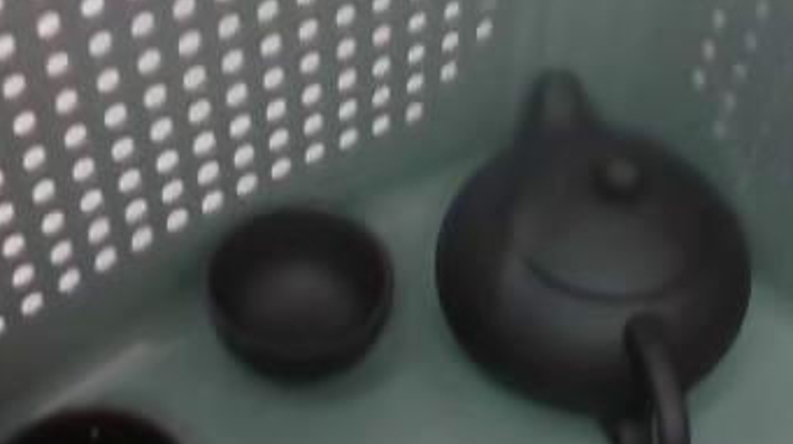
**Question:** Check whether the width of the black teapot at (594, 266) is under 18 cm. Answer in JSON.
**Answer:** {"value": true}

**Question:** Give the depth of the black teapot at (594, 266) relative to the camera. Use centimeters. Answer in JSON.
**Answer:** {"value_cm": 34.7}

